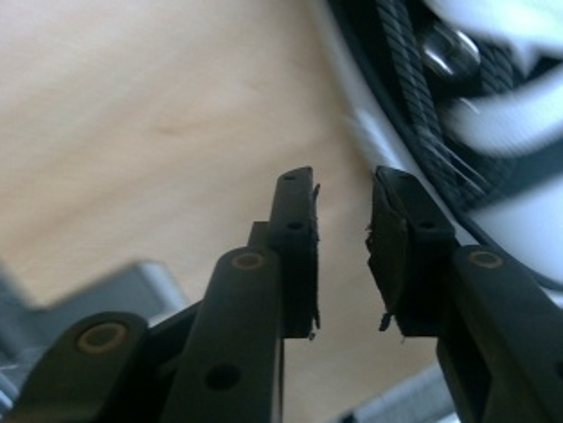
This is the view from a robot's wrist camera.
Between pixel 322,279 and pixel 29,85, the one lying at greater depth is pixel 322,279.
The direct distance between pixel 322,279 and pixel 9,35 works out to 12.1 centimetres.
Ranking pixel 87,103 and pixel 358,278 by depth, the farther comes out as pixel 358,278.
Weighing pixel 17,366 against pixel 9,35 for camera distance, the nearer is pixel 9,35.
